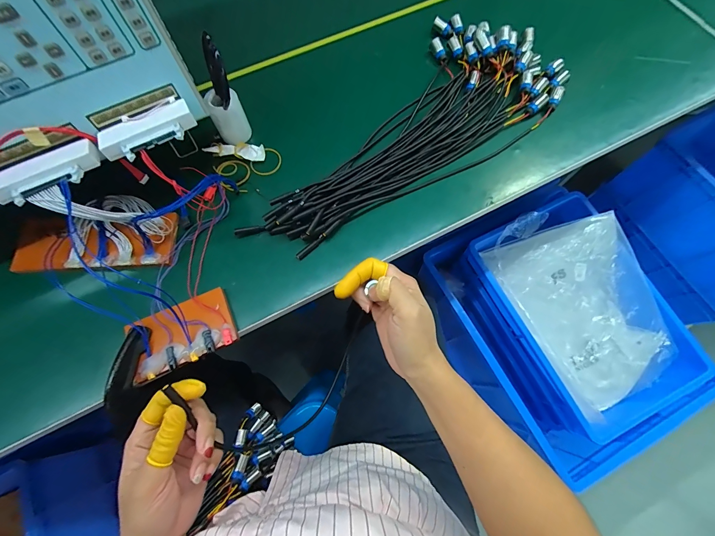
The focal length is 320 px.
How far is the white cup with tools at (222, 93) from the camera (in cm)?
42.7
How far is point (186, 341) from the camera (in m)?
0.372
